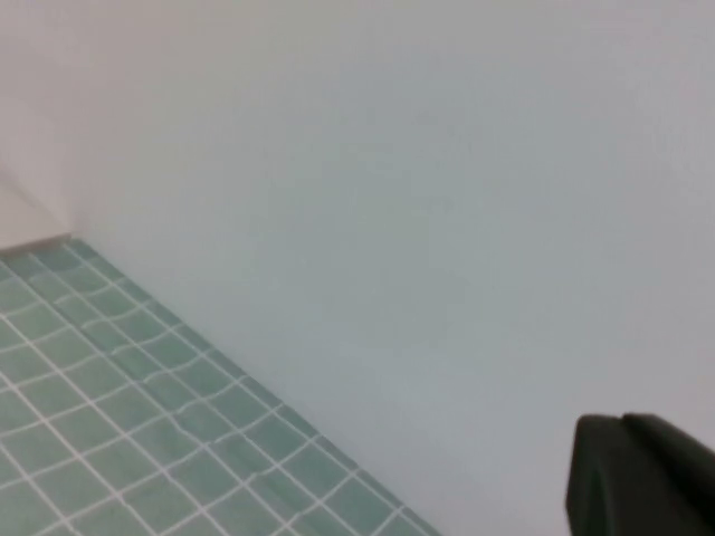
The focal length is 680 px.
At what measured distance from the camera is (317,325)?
542mm

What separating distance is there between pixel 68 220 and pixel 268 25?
391 millimetres

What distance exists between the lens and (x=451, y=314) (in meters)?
0.447

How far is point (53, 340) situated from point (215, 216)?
18.1 centimetres

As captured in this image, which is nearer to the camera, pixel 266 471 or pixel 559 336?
pixel 559 336

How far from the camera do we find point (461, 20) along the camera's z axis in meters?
0.370

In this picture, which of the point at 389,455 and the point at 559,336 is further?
the point at 389,455

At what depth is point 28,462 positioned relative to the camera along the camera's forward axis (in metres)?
0.481

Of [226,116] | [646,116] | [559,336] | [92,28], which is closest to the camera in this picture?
[646,116]

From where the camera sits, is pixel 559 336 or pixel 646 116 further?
pixel 559 336

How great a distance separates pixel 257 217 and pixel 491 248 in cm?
21.2

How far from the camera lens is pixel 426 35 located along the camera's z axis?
0.387 m

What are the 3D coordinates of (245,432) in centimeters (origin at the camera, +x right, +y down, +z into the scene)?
(-9.1, 12.4, 55.9)

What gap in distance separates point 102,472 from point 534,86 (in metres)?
0.388

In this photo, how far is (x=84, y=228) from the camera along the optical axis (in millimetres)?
726

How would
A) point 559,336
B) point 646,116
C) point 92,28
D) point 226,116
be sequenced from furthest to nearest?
point 92,28
point 226,116
point 559,336
point 646,116

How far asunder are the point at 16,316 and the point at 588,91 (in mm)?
514

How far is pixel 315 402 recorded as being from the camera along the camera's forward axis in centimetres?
57.7

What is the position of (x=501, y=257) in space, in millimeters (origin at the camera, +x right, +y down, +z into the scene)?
(87, -15, 405)

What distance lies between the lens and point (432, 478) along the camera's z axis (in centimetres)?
51.2

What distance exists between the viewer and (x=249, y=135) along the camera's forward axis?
0.516m

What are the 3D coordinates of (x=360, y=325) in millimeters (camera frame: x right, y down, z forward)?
(4, 32, 511)

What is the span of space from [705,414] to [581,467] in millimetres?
289
